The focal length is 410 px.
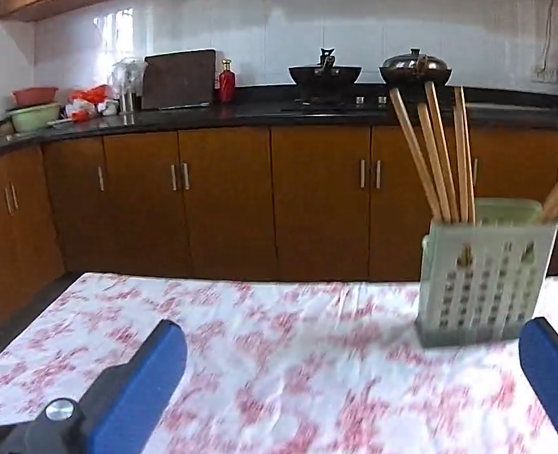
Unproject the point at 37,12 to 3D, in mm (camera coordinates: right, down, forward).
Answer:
(-1495, -1205, 1834)

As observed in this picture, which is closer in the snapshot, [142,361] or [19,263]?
[142,361]

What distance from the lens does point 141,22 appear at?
1989mm

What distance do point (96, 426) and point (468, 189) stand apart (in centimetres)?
32.4

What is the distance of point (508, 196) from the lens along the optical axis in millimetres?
1428

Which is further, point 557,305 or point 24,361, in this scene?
point 557,305

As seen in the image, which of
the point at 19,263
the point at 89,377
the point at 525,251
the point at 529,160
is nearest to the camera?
the point at 525,251

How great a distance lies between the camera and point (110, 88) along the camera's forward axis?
6.812 feet

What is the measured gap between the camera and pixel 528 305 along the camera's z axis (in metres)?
0.364

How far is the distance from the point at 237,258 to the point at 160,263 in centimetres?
37.4

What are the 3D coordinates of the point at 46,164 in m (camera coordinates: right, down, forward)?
(-1.146, -0.282, 1.721)

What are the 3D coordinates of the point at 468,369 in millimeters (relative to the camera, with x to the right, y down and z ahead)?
(181, 143, 349)

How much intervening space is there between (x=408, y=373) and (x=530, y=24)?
2.104 meters

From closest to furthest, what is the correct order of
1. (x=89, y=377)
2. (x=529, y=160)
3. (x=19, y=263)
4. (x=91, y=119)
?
(x=89, y=377) → (x=529, y=160) → (x=19, y=263) → (x=91, y=119)

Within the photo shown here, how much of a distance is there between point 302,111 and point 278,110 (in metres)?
0.113

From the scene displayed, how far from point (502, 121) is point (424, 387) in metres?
1.337

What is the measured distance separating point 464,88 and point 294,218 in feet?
3.671

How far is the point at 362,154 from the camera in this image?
4.823 feet

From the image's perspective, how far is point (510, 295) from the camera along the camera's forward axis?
360 mm

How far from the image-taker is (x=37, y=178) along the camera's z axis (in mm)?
1680

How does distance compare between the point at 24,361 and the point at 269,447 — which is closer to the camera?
the point at 269,447

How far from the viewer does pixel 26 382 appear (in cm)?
35.4

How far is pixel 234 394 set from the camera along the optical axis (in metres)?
0.353
